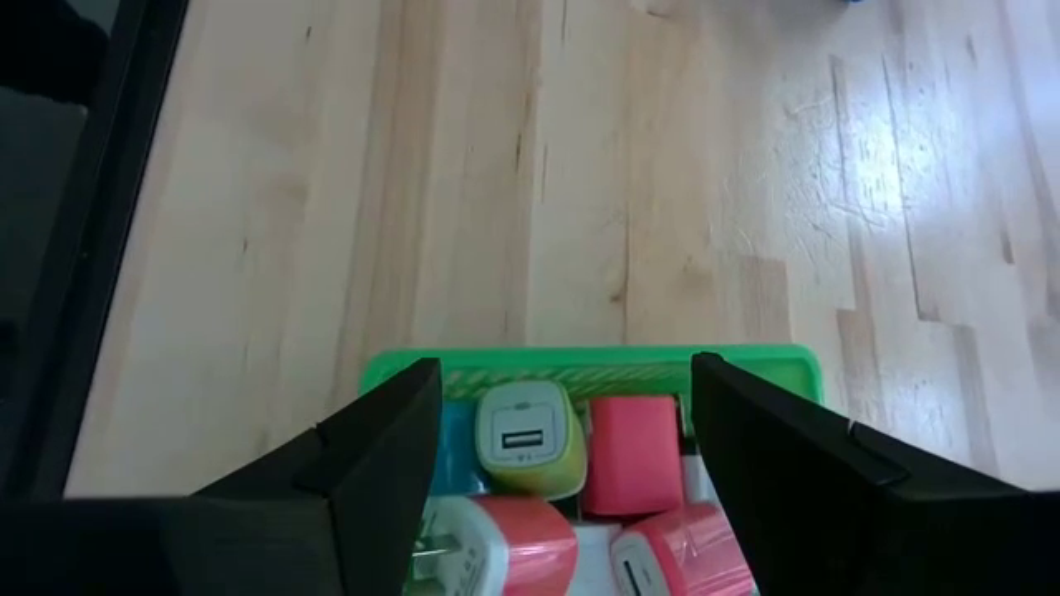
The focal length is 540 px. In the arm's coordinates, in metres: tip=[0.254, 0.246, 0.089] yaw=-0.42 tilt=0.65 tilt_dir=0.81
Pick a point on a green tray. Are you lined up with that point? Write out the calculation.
Green tray: at (578, 358)
Going straight down, the gripper lands at: (516, 400)
Error right in the image ≈ 0.018 m
Error up in the image ≈ 0.013 m
Image right, in the arm's axes = (cos(yaw), sin(yaw)) = (cos(-0.42), sin(-0.42)) = (0.913, -0.408)
Image up, in the arm's axes = (-sin(yaw), cos(yaw)) = (0.408, 0.913)
Move = error right × image right + error up × image up = 0.018 × (0.913, -0.408) + 0.013 × (0.408, 0.913) = (0.022, 0.005) m
New position = tip + move = (0.254, 0.246) + (0.022, 0.005) = (0.276, 0.251) m
Distance to move = √(0.022² + 0.005²) = 0.023 m
Lined up (within 0.02 m)? 0.023 ≥ 0.02, so no
